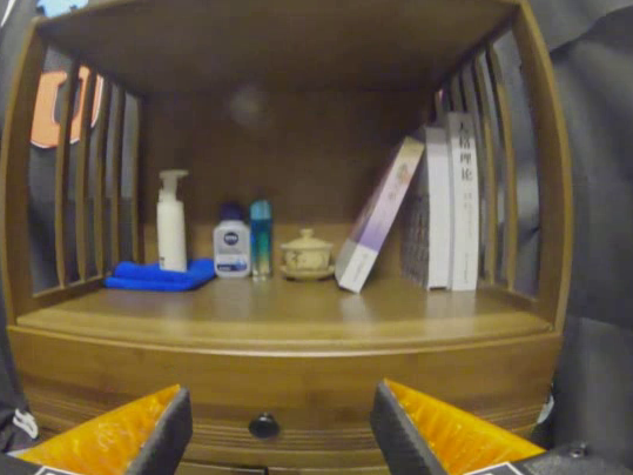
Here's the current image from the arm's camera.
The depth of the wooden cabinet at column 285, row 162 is 63.1 cm.
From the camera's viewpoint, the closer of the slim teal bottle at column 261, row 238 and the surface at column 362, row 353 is the surface at column 362, row 353.
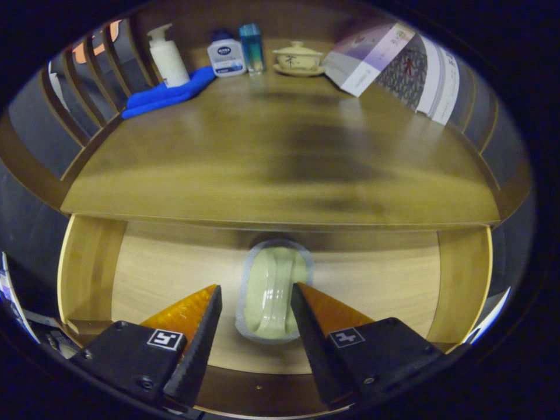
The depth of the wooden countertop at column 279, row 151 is 13.3 cm.
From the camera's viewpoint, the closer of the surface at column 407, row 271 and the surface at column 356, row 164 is the surface at column 356, row 164.
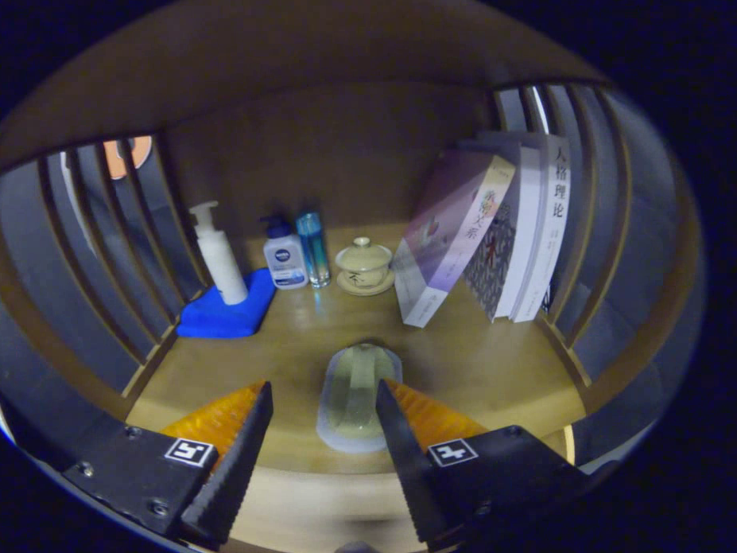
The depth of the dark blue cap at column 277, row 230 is 34.4 cm.
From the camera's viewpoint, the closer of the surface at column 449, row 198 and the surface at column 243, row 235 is the surface at column 449, row 198.
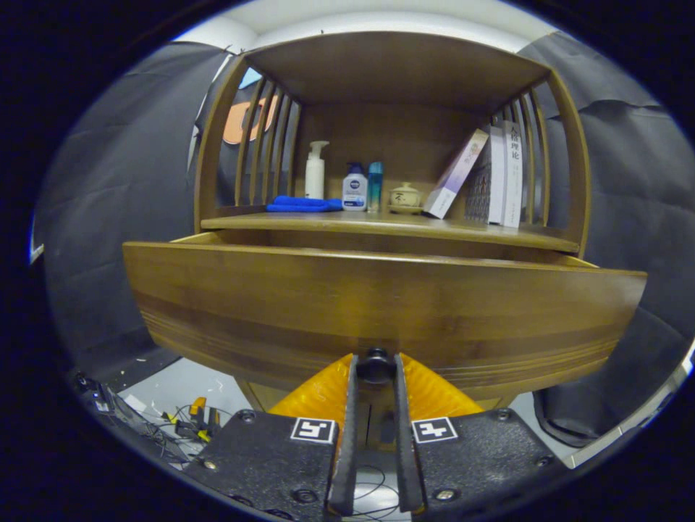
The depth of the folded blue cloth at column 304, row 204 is 46.1 cm.
